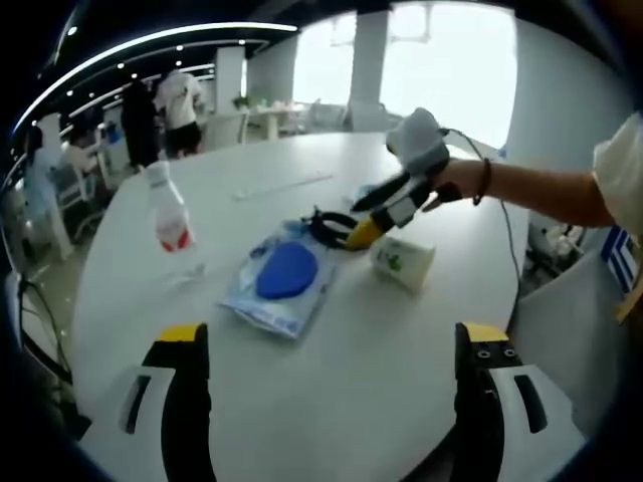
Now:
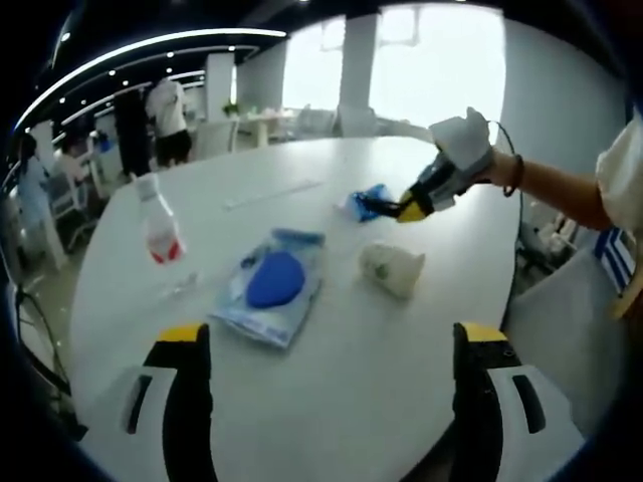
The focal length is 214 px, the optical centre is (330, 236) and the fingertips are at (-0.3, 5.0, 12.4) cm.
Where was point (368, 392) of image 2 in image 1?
[377, 385]
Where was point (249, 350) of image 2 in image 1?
[259, 340]
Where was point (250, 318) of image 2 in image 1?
[260, 309]
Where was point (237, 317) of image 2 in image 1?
[247, 307]
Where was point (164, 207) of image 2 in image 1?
[174, 194]
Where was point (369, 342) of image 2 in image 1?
[379, 335]
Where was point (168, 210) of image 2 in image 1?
[178, 198]
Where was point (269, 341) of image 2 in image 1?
[278, 331]
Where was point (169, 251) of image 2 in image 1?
[178, 240]
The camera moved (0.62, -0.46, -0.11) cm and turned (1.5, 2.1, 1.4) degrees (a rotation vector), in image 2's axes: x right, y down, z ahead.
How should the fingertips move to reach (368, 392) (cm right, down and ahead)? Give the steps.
In image 1: (377, 385)
Lens distortion: too large to triangulate
Depth by eye: about 17.7 cm
Right of the camera: about 4.0 cm
Down from the camera: about 16.3 cm
Offset = (right, down, depth) - fingertips = (4.0, 16.3, 17.7) - (-0.3, 5.0, 12.4) = (4.3, 11.3, 5.3) cm
Between the fingers? no
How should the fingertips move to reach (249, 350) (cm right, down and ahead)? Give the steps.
In image 1: (259, 340)
Lens distortion: too large to triangulate
Depth by eye: about 20.6 cm
Right of the camera: about -9.2 cm
Down from the camera: about 13.1 cm
Offset = (right, down, depth) - fingertips = (-9.2, 13.1, 20.6) - (-0.3, 5.0, 12.4) = (-8.9, 8.1, 8.2) cm
Between the fingers? no
